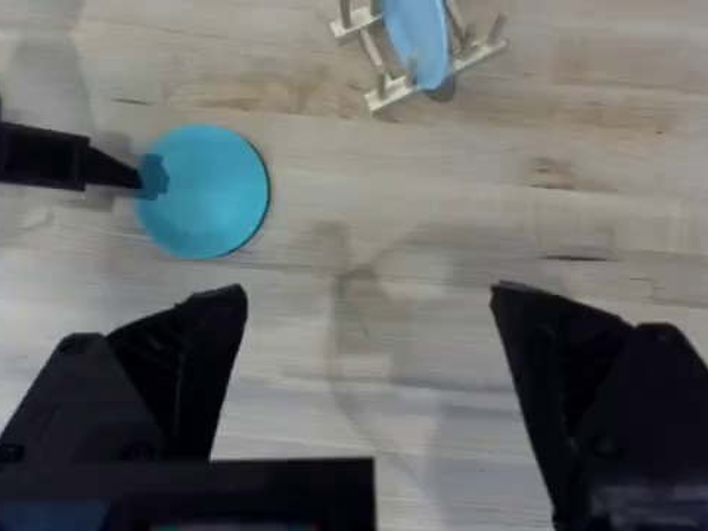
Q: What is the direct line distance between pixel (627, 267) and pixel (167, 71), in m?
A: 0.431 meters.
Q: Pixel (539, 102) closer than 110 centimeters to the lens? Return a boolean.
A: True
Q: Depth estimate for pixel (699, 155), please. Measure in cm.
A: 45.4 centimeters.
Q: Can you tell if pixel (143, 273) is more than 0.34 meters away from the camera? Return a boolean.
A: True
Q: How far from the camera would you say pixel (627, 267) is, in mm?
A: 456 millimeters.
